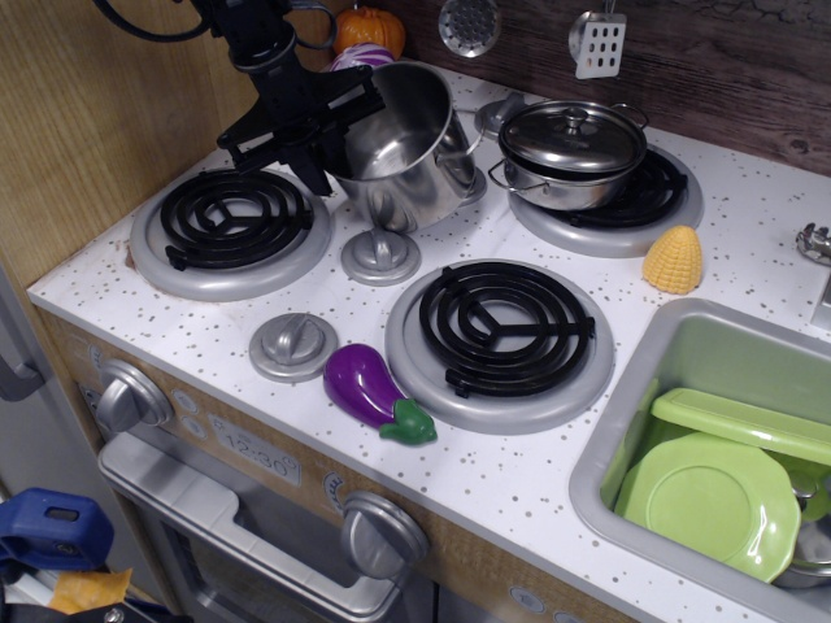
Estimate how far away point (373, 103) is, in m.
0.49
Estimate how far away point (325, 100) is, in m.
0.47
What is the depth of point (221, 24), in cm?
41.4
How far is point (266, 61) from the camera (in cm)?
42.6
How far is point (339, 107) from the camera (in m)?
0.49
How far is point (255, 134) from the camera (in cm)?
46.9
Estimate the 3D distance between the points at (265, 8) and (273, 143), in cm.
9.4
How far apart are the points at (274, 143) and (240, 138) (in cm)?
2.4
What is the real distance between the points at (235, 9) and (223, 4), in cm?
0.6
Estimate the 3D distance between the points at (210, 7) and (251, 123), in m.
0.08
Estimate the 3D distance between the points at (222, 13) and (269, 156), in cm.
9.8
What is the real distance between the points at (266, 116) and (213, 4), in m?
0.08
